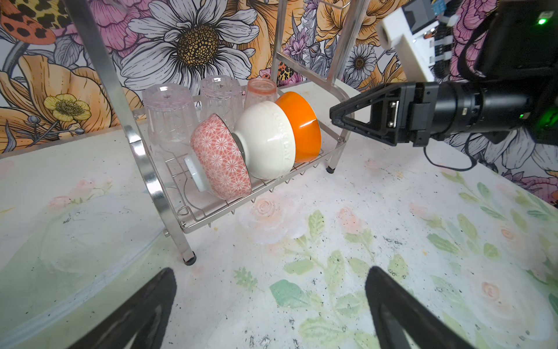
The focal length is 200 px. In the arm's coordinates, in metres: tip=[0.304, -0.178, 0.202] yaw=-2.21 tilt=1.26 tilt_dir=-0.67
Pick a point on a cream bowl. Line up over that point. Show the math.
Cream bowl: at (264, 133)
Going straight down, the gripper lands at: (252, 340)
Gap right in the image ≈ -0.002 m
Gap up in the image ≈ 0.180 m
Image right, in the arm's axes = (cos(yaw), sin(yaw)) = (cos(-2.21), sin(-2.21)) = (-0.597, -0.803)
Image up, in the arm's axes = (-sin(yaw), cos(yaw)) = (0.803, -0.597)
Move = gap right × image right + gap up × image up = -0.002 × (-0.597, -0.803) + 0.180 × (0.803, -0.597) = (0.146, -0.106) m
Goal = tip + move = (0.304, -0.178) + (0.146, -0.106) = (0.450, -0.284) m
Distance to move = √(0.146² + (-0.106)²) = 0.180 m
Lined up before moving (within 0.02 m)? 0.180 ≥ 0.02, so no
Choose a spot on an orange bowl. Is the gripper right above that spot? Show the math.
Orange bowl: at (299, 112)
Going straight down, the gripper lands at: (252, 340)
Gap right in the image ≈ 0.048 m
Gap up in the image ≈ 0.227 m
Image right, in the arm's axes = (cos(yaw), sin(yaw)) = (cos(-2.21), sin(-2.21)) = (-0.597, -0.803)
Image up, in the arm's axes = (-sin(yaw), cos(yaw)) = (0.803, -0.597)
Move = gap right × image right + gap up × image up = 0.048 × (-0.597, -0.803) + 0.227 × (0.803, -0.597) = (0.154, -0.174) m
Goal = tip + move = (0.304, -0.178) + (0.154, -0.174) = (0.458, -0.352) m
Distance to move = √(0.154² + (-0.174)²) = 0.232 m
Lined up (within 0.02 m)? 0.232 ≥ 0.02, so no
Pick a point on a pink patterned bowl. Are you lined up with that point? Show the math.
Pink patterned bowl: at (214, 146)
Going straight down, the gripper lands at: (252, 340)
Gap right in the image ≈ -0.059 m
Gap up in the image ≈ 0.145 m
Image right, in the arm's axes = (cos(yaw), sin(yaw)) = (cos(-2.21), sin(-2.21)) = (-0.597, -0.803)
Image up, in the arm's axes = (-sin(yaw), cos(yaw)) = (0.803, -0.597)
Move = gap right × image right + gap up × image up = -0.059 × (-0.597, -0.803) + 0.145 × (0.803, -0.597) = (0.152, -0.039) m
Goal = tip + move = (0.304, -0.178) + (0.152, -0.039) = (0.456, -0.217) m
Distance to move = √(0.152² + (-0.039)²) = 0.157 m
Lined up (within 0.02 m)? 0.157 ≥ 0.02, so no
